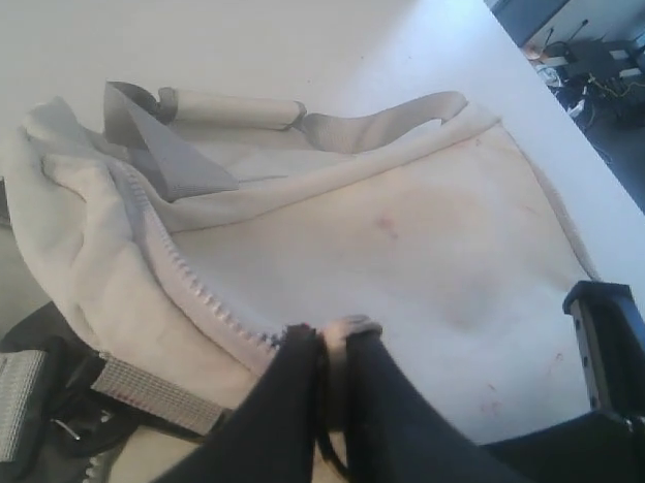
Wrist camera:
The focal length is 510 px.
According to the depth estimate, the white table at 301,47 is 570mm from the camera.
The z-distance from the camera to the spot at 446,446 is 71mm.
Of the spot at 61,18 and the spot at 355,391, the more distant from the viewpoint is the spot at 61,18.
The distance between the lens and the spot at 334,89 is 558mm.
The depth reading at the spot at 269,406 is 82mm.
